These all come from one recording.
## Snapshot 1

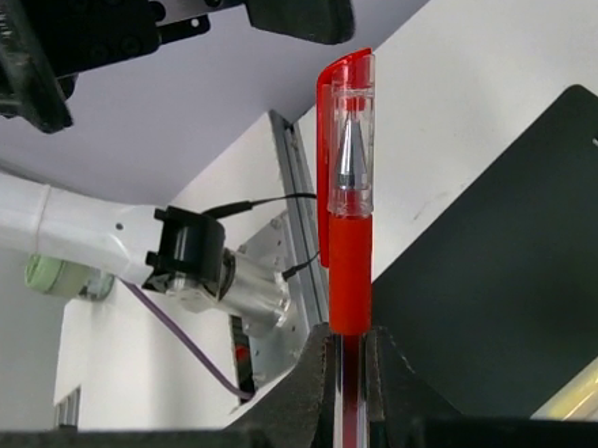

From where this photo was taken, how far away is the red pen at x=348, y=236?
124 mm
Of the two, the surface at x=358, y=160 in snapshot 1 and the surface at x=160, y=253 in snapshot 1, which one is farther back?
the surface at x=160, y=253 in snapshot 1
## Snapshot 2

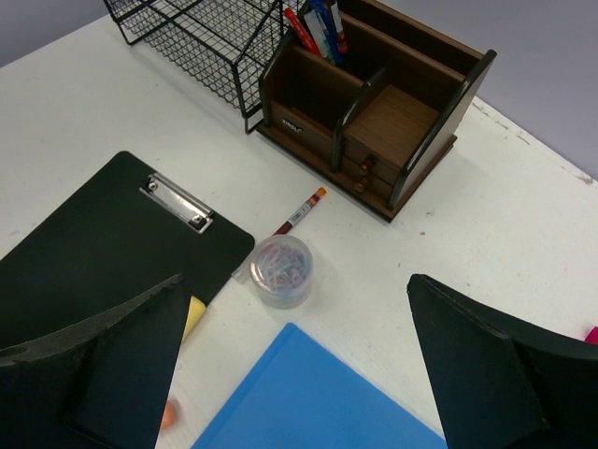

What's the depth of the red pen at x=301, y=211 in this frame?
410 mm
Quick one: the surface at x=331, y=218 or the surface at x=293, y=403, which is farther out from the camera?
the surface at x=331, y=218
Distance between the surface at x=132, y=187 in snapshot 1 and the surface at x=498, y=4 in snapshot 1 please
601 mm
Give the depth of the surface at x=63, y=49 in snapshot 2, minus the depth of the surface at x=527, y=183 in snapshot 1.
91 mm
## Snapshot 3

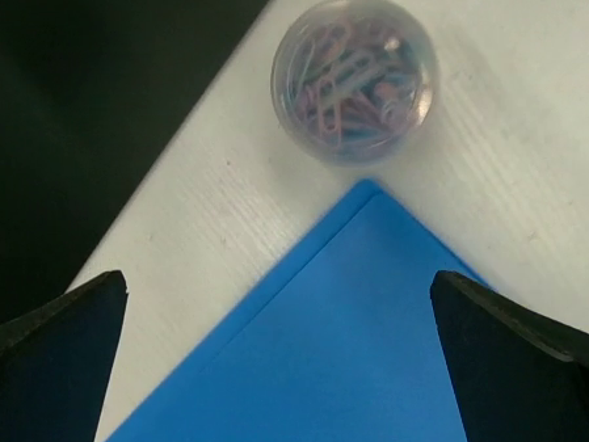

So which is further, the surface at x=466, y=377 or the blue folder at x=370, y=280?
the blue folder at x=370, y=280
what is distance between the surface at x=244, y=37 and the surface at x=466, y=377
171 mm
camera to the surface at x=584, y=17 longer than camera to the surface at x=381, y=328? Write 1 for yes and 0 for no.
0
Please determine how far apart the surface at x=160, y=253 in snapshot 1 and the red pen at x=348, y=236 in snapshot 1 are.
405 mm
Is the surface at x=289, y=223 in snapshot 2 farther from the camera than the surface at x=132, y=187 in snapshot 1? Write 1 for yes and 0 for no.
0
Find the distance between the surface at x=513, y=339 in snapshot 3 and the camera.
99 mm
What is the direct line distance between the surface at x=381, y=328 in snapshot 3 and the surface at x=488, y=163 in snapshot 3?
93 mm
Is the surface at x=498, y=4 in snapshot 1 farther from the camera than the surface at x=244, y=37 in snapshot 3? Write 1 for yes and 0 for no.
1
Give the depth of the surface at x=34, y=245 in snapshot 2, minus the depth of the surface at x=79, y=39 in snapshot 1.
230 mm
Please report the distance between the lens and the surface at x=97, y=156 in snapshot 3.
254 mm
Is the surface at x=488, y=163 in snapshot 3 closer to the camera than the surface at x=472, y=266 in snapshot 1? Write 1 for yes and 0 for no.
1
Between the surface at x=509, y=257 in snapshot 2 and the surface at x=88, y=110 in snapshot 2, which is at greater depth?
the surface at x=88, y=110 in snapshot 2
